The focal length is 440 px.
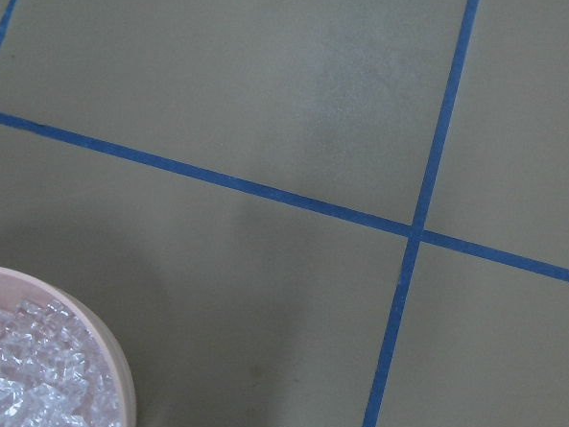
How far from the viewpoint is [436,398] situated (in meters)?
0.34

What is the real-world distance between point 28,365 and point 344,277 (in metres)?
0.24

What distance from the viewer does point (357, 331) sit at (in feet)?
1.15

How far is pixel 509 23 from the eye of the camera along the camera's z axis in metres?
0.40

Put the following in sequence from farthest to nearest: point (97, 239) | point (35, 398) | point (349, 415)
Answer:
point (97, 239), point (349, 415), point (35, 398)

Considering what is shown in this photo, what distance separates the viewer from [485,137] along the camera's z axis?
37.7cm

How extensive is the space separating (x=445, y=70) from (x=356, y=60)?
79mm

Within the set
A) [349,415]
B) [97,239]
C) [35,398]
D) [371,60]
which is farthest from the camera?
[371,60]

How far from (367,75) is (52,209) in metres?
0.29

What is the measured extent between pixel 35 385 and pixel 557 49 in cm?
50.1

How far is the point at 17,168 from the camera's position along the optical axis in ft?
1.25

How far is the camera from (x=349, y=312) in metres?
0.35

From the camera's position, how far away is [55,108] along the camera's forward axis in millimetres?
390

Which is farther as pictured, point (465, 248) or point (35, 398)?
point (465, 248)

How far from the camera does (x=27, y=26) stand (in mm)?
405

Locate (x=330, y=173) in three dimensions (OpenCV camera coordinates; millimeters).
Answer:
(39, -34, 374)

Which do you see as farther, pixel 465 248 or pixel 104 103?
pixel 104 103

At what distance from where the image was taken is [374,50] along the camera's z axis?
1.291 feet

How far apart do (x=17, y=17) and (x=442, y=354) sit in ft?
1.54

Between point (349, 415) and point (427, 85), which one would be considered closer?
point (349, 415)

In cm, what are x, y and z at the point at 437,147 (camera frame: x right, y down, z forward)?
(13.0, -5.6, 37.6)

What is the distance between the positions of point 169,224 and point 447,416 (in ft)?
0.88

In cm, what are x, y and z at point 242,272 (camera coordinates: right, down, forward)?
(-3.4, 4.8, 36.1)
